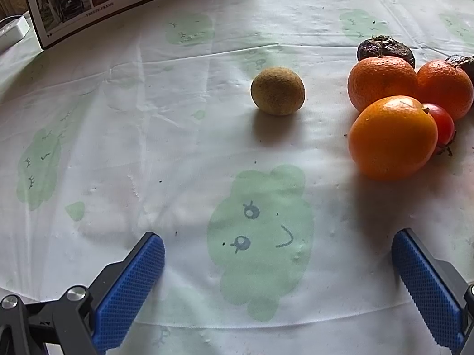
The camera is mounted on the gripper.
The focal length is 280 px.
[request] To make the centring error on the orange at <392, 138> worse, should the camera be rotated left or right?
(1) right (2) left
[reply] 2
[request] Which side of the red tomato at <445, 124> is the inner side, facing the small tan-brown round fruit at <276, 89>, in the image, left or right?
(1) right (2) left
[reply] 2
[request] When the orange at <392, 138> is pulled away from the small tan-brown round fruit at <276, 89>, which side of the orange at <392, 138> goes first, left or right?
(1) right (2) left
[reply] 1
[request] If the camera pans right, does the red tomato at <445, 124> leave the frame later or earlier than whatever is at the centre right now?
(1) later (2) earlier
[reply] 1
